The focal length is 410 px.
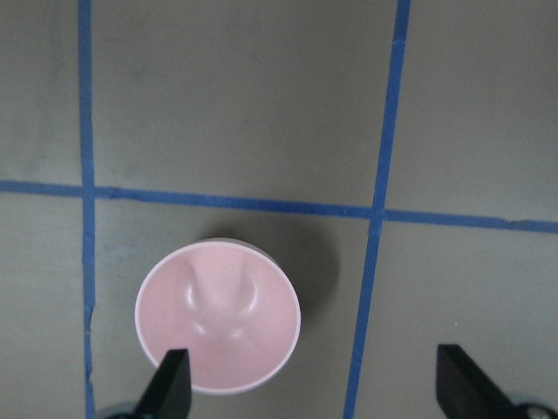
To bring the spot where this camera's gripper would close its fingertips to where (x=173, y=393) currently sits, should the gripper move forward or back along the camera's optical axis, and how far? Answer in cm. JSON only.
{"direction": "back", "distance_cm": 3.6}

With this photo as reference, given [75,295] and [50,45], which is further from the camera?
[75,295]

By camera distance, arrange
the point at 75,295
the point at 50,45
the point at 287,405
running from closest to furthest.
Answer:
the point at 50,45 < the point at 75,295 < the point at 287,405

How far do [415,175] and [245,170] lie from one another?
139 mm

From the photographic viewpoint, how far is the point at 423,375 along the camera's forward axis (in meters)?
0.367

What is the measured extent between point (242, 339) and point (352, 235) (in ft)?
0.422

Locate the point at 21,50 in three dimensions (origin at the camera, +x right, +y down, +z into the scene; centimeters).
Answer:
(-19.8, -12.3, 30.9)

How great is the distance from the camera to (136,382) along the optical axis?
36.6 centimetres

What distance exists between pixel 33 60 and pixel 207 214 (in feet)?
0.584

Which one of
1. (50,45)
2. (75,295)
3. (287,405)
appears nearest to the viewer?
(50,45)

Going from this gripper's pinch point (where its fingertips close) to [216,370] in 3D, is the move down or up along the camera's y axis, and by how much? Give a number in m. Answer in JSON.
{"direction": "down", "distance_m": 0.072}

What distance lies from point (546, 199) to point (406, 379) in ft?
0.646

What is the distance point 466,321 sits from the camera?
35.7 centimetres

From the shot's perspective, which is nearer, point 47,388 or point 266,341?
point 266,341

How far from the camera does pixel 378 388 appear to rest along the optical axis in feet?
1.211

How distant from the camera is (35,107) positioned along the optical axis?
317 millimetres

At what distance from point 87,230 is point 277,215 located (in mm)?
159

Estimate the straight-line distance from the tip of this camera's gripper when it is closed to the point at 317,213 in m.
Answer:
0.186

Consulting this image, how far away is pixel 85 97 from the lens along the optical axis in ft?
1.038

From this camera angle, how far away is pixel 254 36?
309mm

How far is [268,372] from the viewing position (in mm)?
313

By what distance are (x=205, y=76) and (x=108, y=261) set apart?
173 mm

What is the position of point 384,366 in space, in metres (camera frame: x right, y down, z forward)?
(0.094, 0.140, 0.365)

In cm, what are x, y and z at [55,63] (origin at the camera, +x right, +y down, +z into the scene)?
(-17.3, -11.4, 31.1)

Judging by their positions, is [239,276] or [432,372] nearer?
[239,276]

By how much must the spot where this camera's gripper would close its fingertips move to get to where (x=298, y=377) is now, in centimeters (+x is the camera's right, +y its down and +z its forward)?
(0.5, 9.3, 20.6)

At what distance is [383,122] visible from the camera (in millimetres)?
323
